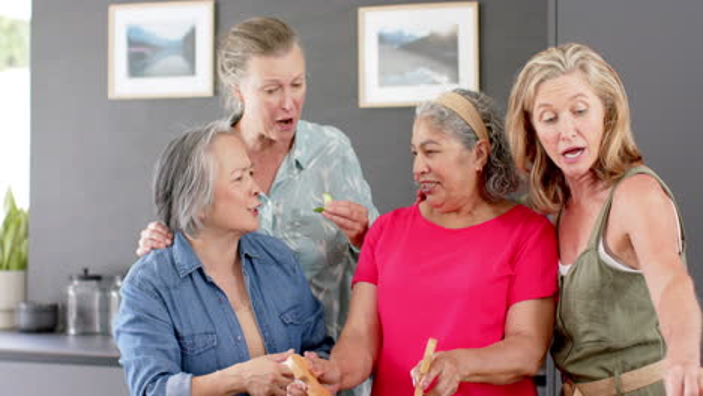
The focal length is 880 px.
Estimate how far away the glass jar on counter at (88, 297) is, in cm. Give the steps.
Edges: (86, 267), (86, 334)
Actual span: about 31.5 cm
Apparent span = 334 - 267 = 67 px
Distance = focal length * actual span / apparent span = 880 * 31.5 / 67 = 413.7 cm
